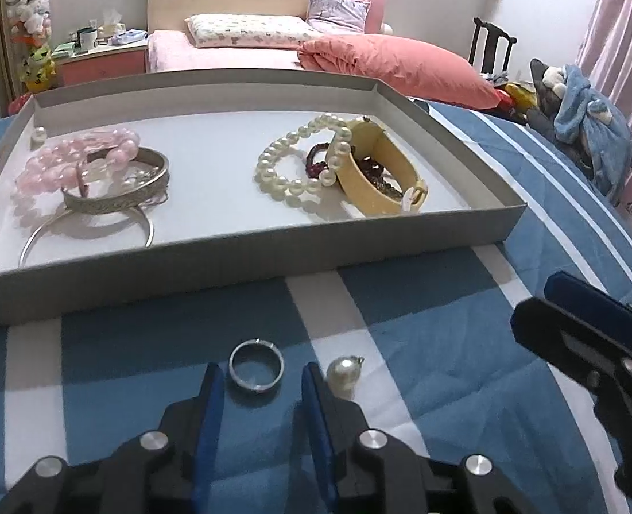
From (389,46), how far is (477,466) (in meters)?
1.373

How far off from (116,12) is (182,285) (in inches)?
83.61

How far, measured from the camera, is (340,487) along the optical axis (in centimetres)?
6.5

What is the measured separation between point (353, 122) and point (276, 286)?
12.2 cm

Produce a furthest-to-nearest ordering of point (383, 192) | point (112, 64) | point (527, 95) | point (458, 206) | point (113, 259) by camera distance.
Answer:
point (527, 95) > point (112, 64) > point (458, 206) > point (383, 192) > point (113, 259)

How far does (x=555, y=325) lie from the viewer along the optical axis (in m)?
0.098

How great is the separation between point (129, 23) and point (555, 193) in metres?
2.131

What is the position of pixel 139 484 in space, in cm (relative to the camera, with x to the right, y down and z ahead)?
(-3.4, 4.6, 5.3)

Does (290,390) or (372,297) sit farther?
(372,297)

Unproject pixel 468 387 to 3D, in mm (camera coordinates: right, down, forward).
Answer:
(73, 58, 146)

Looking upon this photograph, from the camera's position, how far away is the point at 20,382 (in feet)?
0.315

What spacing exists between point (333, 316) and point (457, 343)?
0.215 feet

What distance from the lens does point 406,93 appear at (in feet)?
3.684

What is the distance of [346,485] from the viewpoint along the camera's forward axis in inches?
2.57

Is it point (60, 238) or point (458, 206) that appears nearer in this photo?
point (60, 238)

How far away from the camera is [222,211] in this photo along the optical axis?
0.615 ft

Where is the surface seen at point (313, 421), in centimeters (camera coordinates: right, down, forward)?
(0.0, 4.5, 9.1)

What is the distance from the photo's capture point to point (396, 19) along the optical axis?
212.9 cm

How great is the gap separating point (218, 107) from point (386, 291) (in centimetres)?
21.1

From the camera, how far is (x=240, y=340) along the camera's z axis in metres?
0.137

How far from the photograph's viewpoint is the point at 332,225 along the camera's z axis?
5.80 inches

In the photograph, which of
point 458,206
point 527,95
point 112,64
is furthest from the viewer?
point 527,95

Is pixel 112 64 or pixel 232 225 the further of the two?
pixel 112 64
